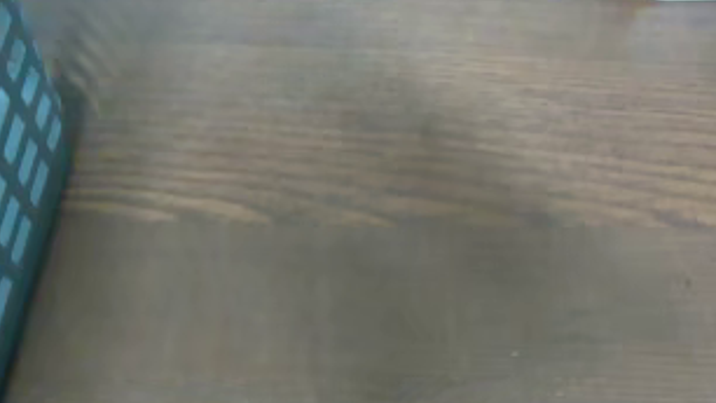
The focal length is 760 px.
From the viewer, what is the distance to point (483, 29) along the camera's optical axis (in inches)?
21.65

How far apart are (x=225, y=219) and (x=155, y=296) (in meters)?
0.064

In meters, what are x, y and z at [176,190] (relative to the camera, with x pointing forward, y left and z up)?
(0.497, 0.116, 0.007)

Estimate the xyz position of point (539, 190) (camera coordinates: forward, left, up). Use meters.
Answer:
(0.484, -0.117, 0.007)

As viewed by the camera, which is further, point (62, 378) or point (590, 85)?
point (590, 85)

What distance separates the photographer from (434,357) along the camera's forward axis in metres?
0.437

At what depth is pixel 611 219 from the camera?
1.551 ft

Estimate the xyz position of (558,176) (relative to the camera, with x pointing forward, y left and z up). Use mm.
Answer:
(489, -131, 16)

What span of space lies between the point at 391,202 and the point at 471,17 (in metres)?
0.165

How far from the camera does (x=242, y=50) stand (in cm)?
55.1

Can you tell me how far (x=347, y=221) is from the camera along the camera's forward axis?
481 millimetres

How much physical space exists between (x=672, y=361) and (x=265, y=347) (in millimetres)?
235

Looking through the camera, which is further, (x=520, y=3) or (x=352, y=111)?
(x=520, y=3)

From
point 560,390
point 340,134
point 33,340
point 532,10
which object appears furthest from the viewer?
point 532,10

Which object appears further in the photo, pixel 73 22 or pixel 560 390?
pixel 73 22

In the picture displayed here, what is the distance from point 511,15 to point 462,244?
19.2 cm

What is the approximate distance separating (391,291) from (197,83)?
206 mm

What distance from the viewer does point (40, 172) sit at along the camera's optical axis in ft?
1.463

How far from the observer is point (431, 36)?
54.9 cm

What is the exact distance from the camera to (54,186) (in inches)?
18.60

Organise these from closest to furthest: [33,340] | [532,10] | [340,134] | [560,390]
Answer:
[560,390]
[33,340]
[340,134]
[532,10]

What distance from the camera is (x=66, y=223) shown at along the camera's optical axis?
489mm

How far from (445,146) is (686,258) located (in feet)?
0.550
